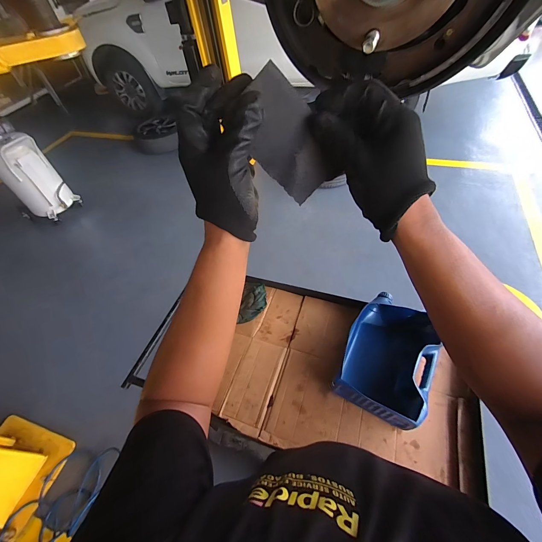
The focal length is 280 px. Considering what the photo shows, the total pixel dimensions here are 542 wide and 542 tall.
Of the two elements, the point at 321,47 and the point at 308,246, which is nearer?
the point at 321,47

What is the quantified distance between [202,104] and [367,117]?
0.519 feet

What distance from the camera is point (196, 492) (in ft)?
0.756

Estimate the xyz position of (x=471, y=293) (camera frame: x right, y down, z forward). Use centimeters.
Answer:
(18.3, 2.0, 25.6)

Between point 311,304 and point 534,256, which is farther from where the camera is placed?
point 534,256

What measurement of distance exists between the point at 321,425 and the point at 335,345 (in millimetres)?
213

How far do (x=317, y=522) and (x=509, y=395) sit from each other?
0.210m

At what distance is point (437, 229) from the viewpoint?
0.821 ft

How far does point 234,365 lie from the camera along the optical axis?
31.53 inches

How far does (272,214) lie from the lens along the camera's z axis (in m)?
2.172

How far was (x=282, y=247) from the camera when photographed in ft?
7.139

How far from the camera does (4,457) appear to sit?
4.432ft

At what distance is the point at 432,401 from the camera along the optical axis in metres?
0.708

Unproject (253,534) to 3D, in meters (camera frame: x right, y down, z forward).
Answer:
(-0.012, 0.183, 0.194)

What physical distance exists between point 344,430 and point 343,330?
26.1 cm

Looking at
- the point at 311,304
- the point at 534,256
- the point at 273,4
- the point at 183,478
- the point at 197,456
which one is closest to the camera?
the point at 183,478

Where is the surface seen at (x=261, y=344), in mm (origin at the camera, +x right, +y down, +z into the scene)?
(-29, 221, 840)

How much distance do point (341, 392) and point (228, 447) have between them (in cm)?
98.4

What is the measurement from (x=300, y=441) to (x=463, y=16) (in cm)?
79.6

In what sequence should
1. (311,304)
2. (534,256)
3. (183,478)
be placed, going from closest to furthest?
(183,478) < (311,304) < (534,256)

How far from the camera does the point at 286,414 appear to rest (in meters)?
0.722

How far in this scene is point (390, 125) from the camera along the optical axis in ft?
0.796
